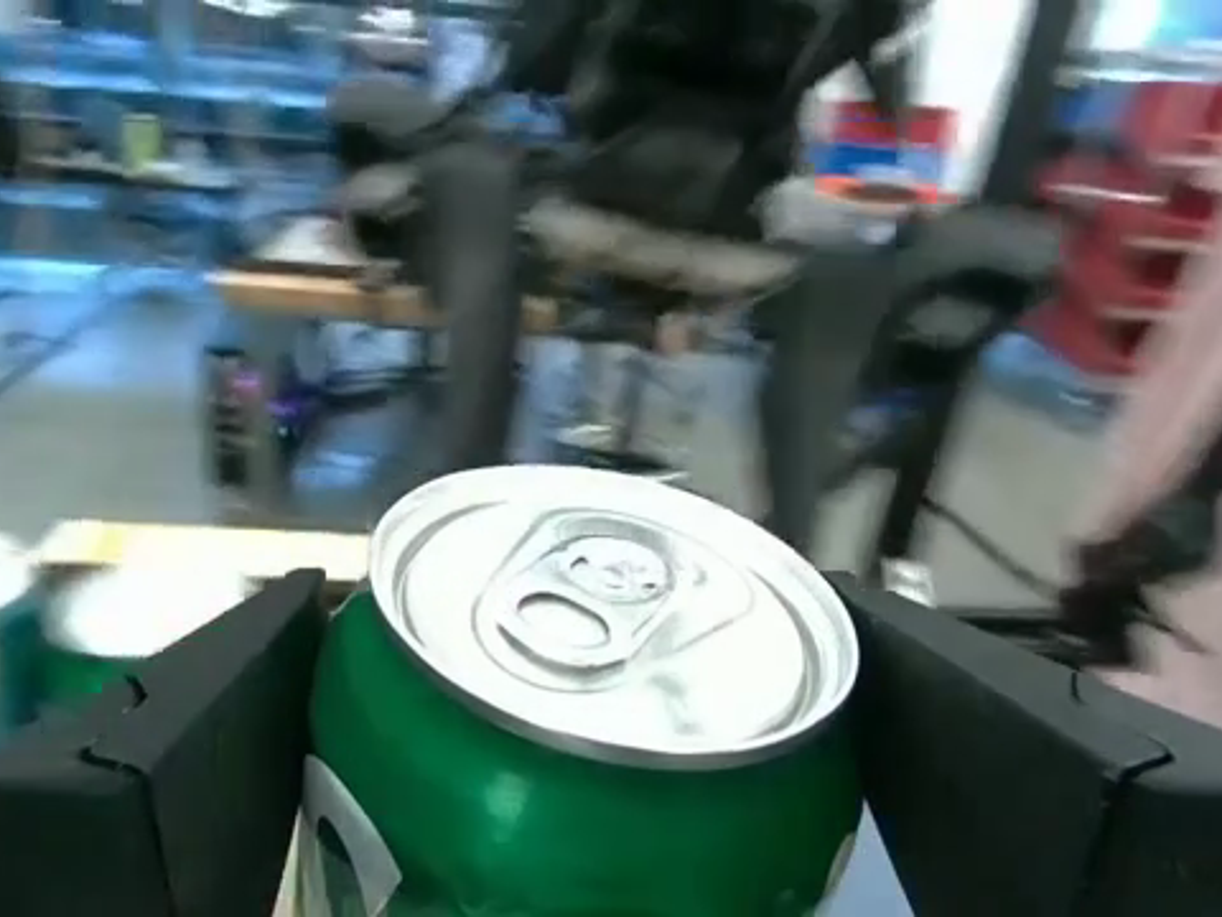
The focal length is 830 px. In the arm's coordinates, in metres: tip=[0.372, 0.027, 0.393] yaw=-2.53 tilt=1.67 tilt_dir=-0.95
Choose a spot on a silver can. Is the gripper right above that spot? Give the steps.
Silver can: pixel (604, 610)
Where the gripper would land: (573, 610)
Offset right in the picture ≈ 0.003 m
Offset up in the picture ≈ -0.010 m
Picture right, in the arm's axes = (cos(yaw), sin(yaw)) = (cos(-2.53), sin(-2.53)) = (-0.819, -0.574)
Picture up, in the arm's axes = (-sin(yaw), cos(yaw)) = (0.574, -0.819)
Move = offset right · picture right + offset up · picture up = 0.003 · (-0.819, -0.574) + (-0.010) · (0.574, -0.819) = (-0.008, 0.006) m
New position = tip + move = (0.372, 0.027) + (-0.008, 0.006) = (0.364, 0.033) m
Length of the move = √((-0.008)² + 0.006²) = 0.010 m
Lined up (within 0.02 m)? 0.010 < 0.02, so yes
